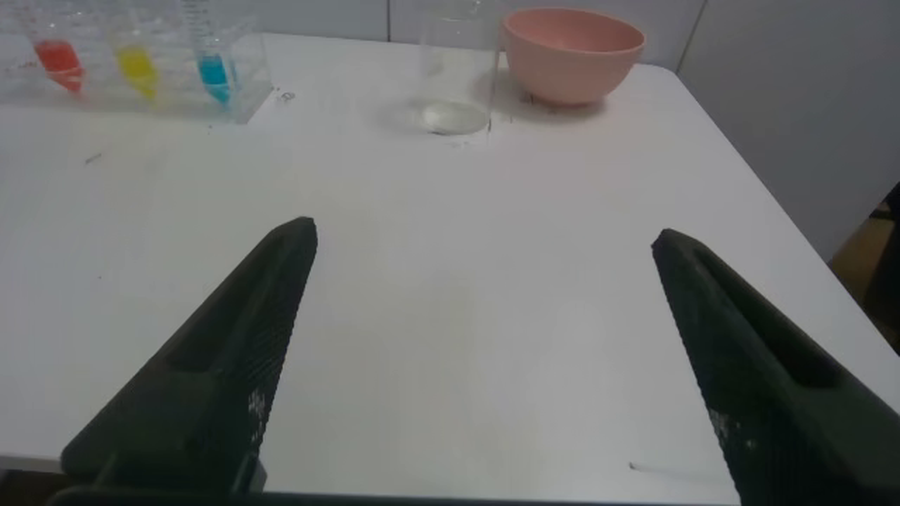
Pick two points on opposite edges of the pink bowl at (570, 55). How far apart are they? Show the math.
Real span ≈ 12.7 cm
Edge pixels: (508, 56), (639, 56)
Span in pixels = 639 - 508 = 131 px
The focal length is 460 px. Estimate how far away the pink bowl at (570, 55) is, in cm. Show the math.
Depth = focal length × real span / span in pixels = 460 × 12.7 / 131 = 44.6 cm
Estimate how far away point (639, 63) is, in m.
0.621
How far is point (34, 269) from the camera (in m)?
0.287
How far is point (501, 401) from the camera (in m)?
0.238
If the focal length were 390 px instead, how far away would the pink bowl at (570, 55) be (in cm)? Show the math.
Depth = focal length × real span / span in pixels = 390 × 12.7 / 131 = 37.8 cm
